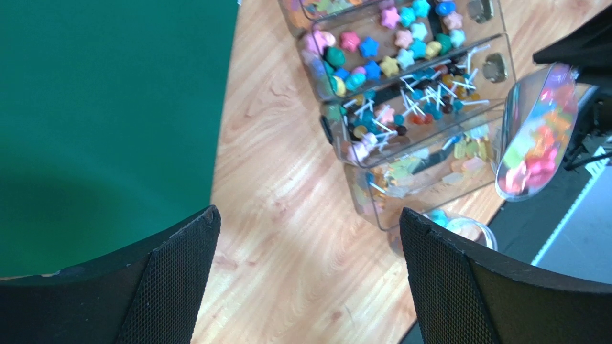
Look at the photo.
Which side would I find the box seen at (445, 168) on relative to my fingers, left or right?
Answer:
right
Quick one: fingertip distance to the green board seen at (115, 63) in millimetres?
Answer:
264 millimeters
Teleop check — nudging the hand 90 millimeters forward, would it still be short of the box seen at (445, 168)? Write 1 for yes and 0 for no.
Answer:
1
